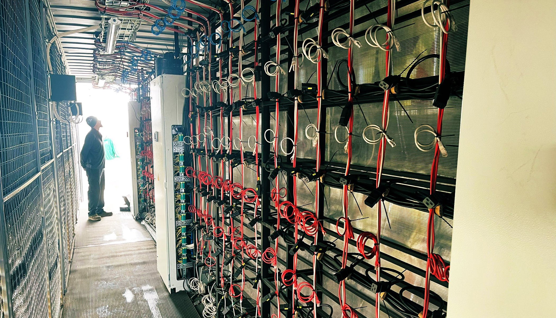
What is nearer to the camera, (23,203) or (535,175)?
(535,175)

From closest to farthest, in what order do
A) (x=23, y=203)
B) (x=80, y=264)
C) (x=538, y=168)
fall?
(x=538, y=168) → (x=23, y=203) → (x=80, y=264)

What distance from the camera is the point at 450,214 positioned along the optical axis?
1.12 meters

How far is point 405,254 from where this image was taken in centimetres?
158

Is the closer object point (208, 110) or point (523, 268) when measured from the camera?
point (523, 268)

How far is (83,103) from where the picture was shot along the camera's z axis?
36.9 feet

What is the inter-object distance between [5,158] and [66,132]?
444 cm

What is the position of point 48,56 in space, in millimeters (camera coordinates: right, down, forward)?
(-2396, -1073, 3684)

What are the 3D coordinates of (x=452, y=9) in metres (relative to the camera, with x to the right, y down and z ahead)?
(0.64, -0.55, 1.29)

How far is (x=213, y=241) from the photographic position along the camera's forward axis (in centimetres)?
339

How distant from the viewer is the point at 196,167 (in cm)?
400

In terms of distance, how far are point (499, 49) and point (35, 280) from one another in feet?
9.02

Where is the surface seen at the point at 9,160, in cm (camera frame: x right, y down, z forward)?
(-131, 1, 171)

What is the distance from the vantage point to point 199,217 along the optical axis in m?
3.84

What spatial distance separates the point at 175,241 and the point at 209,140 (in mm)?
1242

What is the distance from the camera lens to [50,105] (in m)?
3.69

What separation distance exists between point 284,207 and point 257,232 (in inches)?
36.1

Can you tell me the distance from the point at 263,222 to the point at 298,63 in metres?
1.05

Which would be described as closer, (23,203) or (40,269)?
(23,203)

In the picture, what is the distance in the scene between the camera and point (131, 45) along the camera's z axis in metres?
5.02

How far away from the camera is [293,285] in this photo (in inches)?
79.9

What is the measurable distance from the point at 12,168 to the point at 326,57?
5.49 ft

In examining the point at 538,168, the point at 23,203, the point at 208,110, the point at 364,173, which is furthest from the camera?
the point at 208,110
